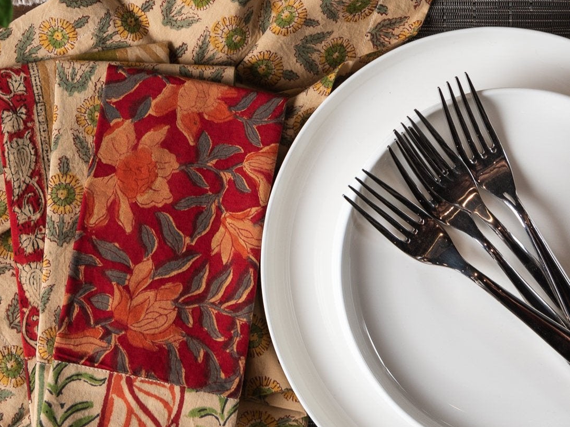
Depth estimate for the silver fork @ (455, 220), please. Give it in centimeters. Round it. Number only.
63
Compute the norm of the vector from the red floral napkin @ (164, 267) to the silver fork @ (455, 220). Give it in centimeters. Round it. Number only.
16
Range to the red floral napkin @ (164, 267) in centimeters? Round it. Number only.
66
